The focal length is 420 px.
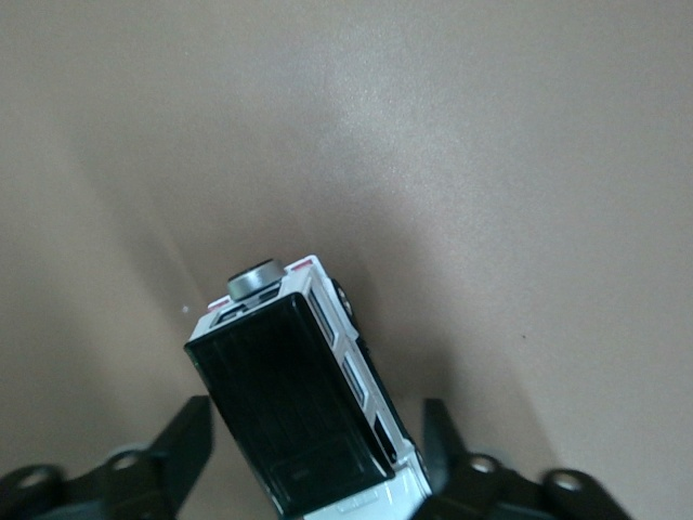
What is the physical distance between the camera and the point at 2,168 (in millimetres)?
180

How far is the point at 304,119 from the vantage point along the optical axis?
0.17 m

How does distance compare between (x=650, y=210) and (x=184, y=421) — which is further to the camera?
(x=650, y=210)

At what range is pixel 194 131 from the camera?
0.578ft

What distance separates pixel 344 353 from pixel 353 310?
0.147 ft

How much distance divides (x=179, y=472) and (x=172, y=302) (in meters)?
0.08

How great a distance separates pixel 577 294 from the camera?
181 millimetres

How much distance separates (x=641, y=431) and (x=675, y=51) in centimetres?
16.3

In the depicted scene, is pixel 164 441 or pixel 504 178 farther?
pixel 504 178

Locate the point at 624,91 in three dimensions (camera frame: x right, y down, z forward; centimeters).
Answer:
(11.3, -7.0, 17.0)

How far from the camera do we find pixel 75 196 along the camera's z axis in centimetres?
18.1

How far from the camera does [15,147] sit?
17.9 cm

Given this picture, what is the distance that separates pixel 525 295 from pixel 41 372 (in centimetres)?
22.1

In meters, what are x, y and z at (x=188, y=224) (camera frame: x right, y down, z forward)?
(-0.069, -0.016, 0.181)

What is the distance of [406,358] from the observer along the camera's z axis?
186 mm

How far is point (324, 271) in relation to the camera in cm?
17.9
